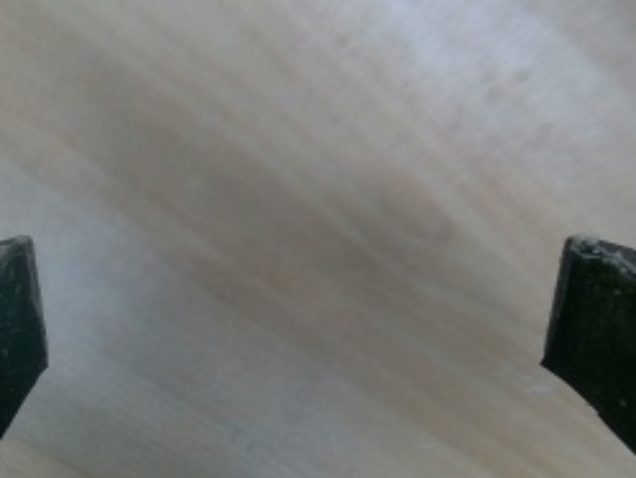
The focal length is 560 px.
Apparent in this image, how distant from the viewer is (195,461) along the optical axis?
0.471ft

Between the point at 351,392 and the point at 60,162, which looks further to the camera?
the point at 351,392

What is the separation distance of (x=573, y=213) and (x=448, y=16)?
0.054 meters

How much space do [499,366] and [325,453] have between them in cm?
5.0

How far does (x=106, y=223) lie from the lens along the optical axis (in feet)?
0.401

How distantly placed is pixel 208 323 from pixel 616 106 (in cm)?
10.5

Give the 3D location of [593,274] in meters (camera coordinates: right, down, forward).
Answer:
(0.040, 0.005, 0.085)

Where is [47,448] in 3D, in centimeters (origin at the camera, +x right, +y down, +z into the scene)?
(-7.0, 5.5, 13.7)

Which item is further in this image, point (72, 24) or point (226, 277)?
point (226, 277)

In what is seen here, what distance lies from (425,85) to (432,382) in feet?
0.240

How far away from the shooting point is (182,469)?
0.144 meters

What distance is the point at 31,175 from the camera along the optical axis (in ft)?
0.383

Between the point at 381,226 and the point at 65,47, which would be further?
the point at 381,226

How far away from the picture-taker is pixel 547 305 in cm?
14.1

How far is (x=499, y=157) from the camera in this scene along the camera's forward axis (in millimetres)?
129

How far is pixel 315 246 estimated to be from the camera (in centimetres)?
13.0

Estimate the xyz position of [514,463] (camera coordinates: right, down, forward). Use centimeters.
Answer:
(5.3, 6.1, 15.5)

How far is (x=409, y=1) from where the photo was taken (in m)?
0.116

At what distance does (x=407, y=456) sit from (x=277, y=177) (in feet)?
0.273

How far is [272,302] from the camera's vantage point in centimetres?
13.3

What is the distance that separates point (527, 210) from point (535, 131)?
0.018 m
